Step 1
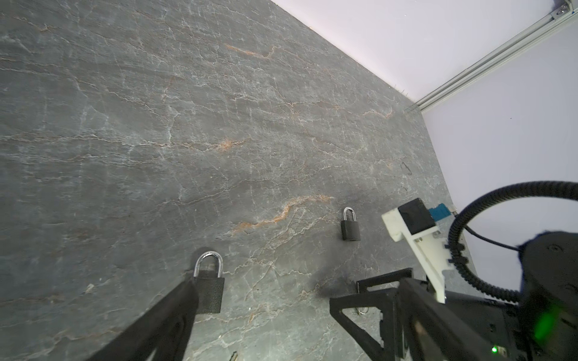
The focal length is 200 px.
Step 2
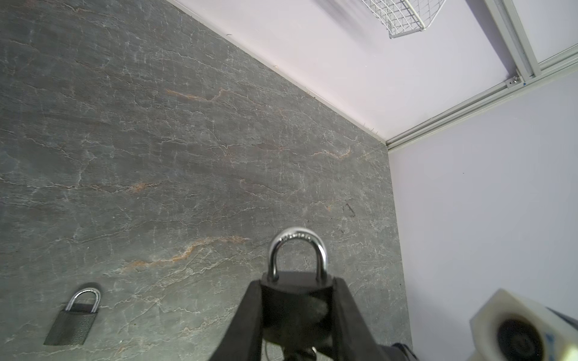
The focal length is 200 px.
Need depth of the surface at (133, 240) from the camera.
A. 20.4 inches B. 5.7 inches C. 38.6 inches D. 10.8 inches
D.
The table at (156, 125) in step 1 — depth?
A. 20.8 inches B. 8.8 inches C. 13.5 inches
B.
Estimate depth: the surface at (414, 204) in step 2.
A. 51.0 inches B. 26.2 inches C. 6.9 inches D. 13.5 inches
B.
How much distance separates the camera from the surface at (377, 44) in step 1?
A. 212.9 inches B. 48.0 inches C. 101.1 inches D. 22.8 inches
D.
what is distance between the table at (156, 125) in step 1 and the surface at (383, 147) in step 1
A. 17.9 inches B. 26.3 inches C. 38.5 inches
A.
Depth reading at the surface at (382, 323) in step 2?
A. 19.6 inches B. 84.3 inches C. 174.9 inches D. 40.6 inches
A.
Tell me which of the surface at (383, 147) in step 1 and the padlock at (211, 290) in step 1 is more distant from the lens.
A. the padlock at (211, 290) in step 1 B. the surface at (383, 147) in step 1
B.
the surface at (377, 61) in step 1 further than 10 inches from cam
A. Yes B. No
A.
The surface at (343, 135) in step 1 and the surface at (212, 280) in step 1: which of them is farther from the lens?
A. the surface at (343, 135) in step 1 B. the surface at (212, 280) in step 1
A.
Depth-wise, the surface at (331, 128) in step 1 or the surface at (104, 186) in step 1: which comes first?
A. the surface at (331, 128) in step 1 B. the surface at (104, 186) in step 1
B.
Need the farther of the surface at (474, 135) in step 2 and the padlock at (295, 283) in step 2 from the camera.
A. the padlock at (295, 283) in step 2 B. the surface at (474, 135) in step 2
B.
